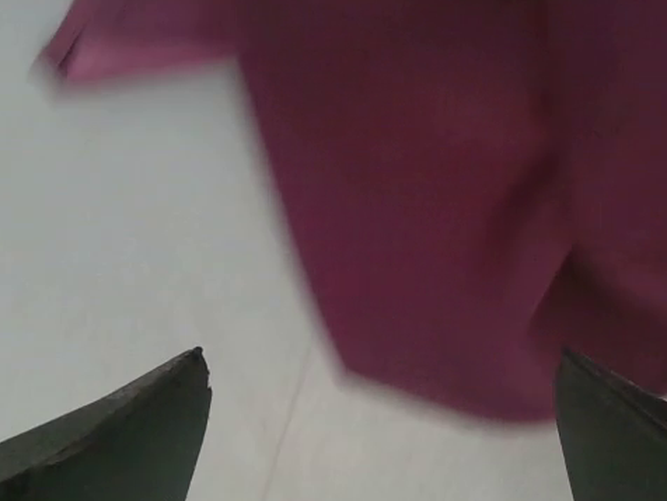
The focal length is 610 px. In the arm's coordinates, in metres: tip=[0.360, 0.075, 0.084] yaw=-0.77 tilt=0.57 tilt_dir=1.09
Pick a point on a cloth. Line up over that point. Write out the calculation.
Cloth: at (622, 156)
Where the gripper would land: (411, 290)
Error right in the image ≈ 0.059 m
Error up in the image ≈ 0.046 m
Image right, in the arm's axes = (cos(yaw), sin(yaw)) = (cos(-0.77), sin(-0.77)) = (0.718, -0.696)
Image up, in the arm's axes = (-sin(yaw), cos(yaw)) = (0.696, 0.718)
Move = error right × image right + error up × image up = 0.059 × (0.718, -0.696) + 0.046 × (0.696, 0.718) = (0.074, -0.008) m
Goal = tip + move = (0.360, 0.075) + (0.074, -0.008) = (0.434, 0.067) m
Length of the move = √(0.074² + (-0.008)²) = 0.074 m
Already lined up (within 0.02 m)? 0.074 ≥ 0.02, so no
